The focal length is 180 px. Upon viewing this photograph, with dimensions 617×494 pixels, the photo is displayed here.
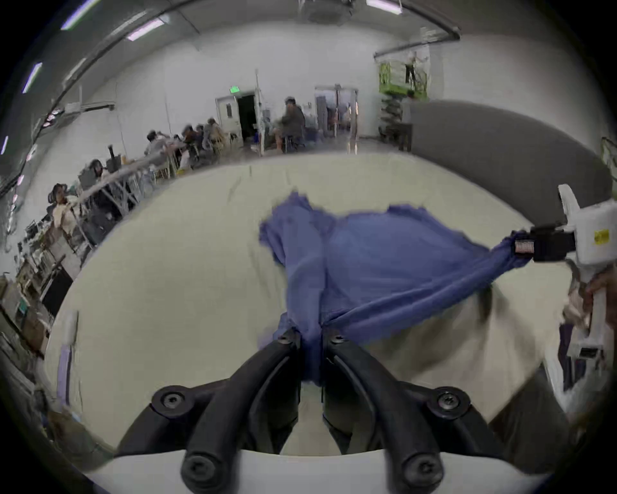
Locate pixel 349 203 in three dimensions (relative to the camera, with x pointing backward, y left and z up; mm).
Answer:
(-527, -120, 130)

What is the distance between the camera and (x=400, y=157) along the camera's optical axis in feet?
3.698

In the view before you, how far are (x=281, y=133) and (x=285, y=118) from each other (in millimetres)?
357

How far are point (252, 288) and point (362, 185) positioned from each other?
55.5 cm

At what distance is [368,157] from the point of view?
1071mm

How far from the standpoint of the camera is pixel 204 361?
19.4 cm

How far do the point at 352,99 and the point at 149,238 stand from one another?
7.793 metres

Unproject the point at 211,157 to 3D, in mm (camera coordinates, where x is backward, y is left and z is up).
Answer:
(-3866, 2455, 2273)

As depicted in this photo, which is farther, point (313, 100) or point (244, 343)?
point (313, 100)

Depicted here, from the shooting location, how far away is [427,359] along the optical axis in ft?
0.590

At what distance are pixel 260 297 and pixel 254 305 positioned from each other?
0.058ft

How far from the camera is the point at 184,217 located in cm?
53.1

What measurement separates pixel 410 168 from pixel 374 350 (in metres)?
1.016

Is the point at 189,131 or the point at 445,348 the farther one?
the point at 189,131

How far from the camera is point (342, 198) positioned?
0.553 metres

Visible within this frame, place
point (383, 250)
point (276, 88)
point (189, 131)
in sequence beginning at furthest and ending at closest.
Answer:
1. point (276, 88)
2. point (189, 131)
3. point (383, 250)

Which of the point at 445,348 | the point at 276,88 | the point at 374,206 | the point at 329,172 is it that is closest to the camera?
the point at 445,348

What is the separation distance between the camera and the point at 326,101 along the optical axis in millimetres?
5320

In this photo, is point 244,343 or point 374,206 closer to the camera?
point 244,343

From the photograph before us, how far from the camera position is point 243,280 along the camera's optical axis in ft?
1.019

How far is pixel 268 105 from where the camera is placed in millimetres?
5040

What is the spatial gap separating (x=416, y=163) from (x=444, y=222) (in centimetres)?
82.9

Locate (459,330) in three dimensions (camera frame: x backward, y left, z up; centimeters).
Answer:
(-19.9, -23.1, -12.7)
